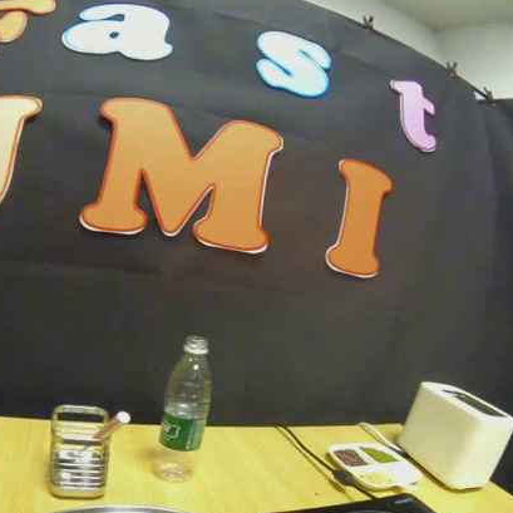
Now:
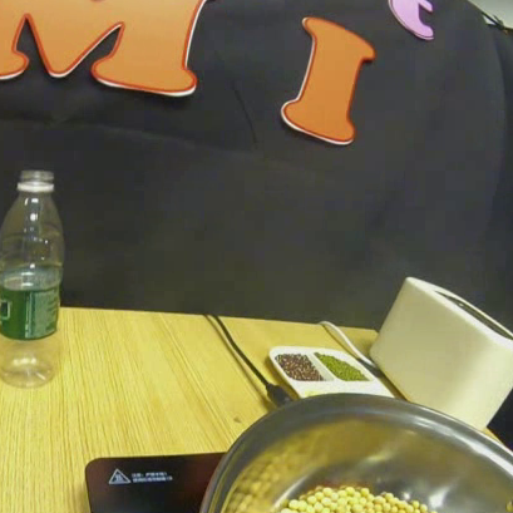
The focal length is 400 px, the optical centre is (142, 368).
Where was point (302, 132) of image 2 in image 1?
[341, 272]
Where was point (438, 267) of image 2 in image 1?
[444, 366]
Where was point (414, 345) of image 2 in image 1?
[429, 432]
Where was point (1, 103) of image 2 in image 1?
[125, 253]
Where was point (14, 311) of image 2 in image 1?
[181, 432]
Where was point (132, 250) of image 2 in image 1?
[221, 376]
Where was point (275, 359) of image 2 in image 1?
[333, 453]
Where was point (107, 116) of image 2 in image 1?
[204, 270]
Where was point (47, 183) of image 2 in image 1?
[203, 347]
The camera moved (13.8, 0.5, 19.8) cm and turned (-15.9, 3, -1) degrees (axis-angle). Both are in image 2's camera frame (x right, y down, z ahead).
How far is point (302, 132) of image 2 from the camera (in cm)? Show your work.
Same point in image 1: (341, 272)
Lens distortion: too large to triangulate
Estimated depth: about 49.2 cm
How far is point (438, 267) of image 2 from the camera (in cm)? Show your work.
Same point in image 1: (444, 366)
Lens distortion: too large to triangulate
Estimated depth: about 69.3 cm
